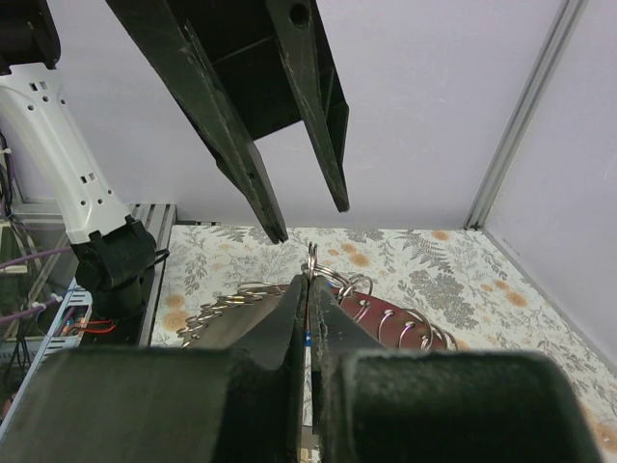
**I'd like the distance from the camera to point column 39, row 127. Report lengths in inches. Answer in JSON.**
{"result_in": 15.6}

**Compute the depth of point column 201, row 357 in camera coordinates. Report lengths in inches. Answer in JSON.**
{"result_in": 1.4}

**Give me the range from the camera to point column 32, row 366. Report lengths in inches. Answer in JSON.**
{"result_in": 18.2}

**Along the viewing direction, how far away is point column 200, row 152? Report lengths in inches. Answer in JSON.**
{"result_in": 29.6}

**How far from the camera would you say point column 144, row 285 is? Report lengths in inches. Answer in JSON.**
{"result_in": 23.1}

